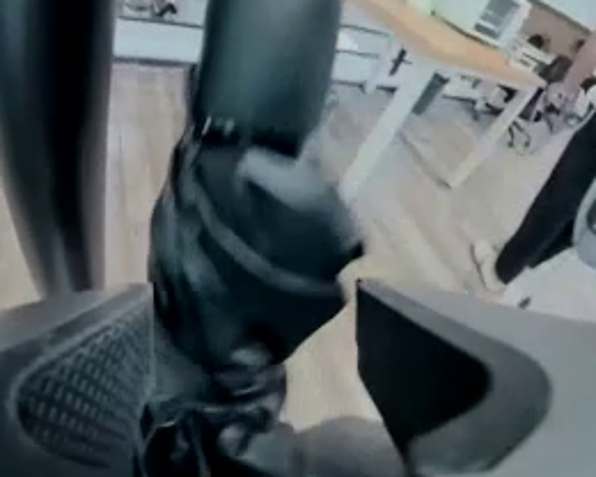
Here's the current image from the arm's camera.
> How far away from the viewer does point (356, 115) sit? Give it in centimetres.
205.0 cm
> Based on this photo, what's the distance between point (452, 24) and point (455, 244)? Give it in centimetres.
99.7 cm
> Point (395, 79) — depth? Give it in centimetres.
242.8 cm
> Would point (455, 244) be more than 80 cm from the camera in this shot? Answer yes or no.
Yes
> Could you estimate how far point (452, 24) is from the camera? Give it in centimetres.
123.6 cm
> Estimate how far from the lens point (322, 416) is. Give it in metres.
0.956 m
